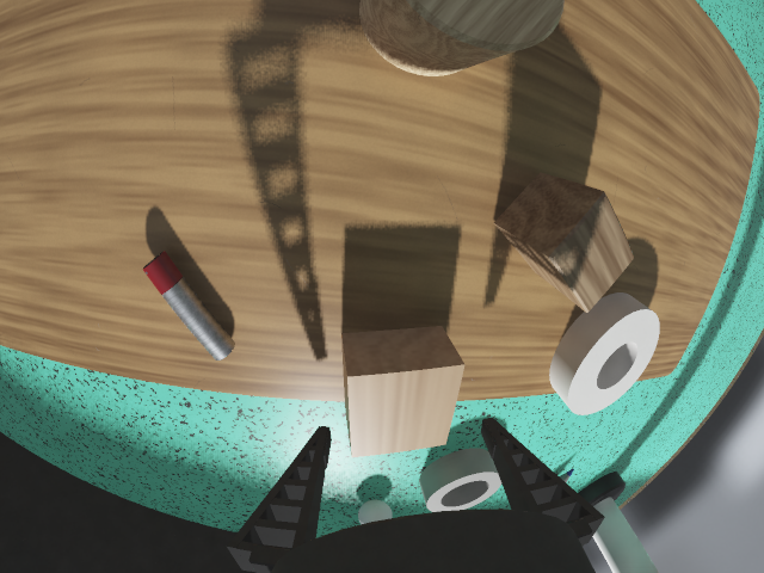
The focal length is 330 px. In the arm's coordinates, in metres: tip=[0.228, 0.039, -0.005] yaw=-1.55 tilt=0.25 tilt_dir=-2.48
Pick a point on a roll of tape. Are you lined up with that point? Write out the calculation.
Roll of tape: at (457, 474)
Going straight down, the gripper lands at: (396, 394)
Gap right in the picture ≈ 0.034 m
Gap up in the picture ≈ -0.061 m
Picture right, in the arm's axes = (cos(yaw), sin(yaw)) = (cos(-1.55), sin(-1.55)) = (0.021, -1.000)
Picture up, in the arm's axes = (-sin(yaw), cos(yaw)) = (1.000, 0.021)
Move = gap right × picture right + gap up × picture up = 0.034 × (0.021, -1.000) + (-0.061) × (1.000, 0.021) = (-0.060, -0.035) m
Target = tip + move = (0.228, 0.039) + (-0.060, -0.035) = (0.168, 0.004) m
Length of the move = √((-0.060)² + (-0.035)²) = 0.069 m
Lined up (within 0.02 m)? 0.069 ≥ 0.02, so no
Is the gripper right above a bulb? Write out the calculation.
Bulb: at (374, 511)
Going straight down, the gripper lands at: (396, 394)
Gap right in the picture ≈ -0.015 m
Gap up in the picture ≈ -0.095 m
Picture right, in the arm's axes = (cos(yaw), sin(yaw)) = (cos(-1.55), sin(-1.55)) = (0.021, -1.000)
Picture up, in the arm's axes = (-sin(yaw), cos(yaw)) = (1.000, 0.021)
Move = gap right × picture right + gap up × picture up = -0.015 × (0.021, -1.000) + (-0.095) × (1.000, 0.021) = (-0.095, 0.013) m
Target = tip + move = (0.228, 0.039) + (-0.095, 0.013) = (0.133, 0.052) m
Length of the move = √((-0.095)² + 0.013²) = 0.096 m
Lined up (within 0.02 m)? 0.096 ≥ 0.02, so no
